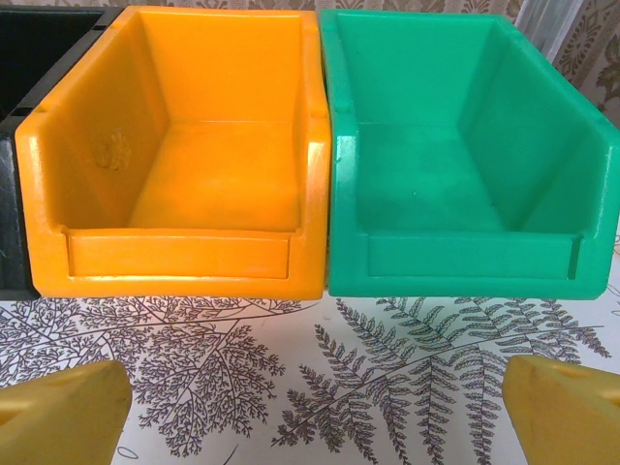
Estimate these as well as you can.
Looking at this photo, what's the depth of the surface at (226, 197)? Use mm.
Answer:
roughly 236 millimeters
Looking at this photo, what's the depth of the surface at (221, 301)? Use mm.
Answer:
roughly 189 millimeters
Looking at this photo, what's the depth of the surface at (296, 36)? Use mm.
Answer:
roughly 241 millimeters
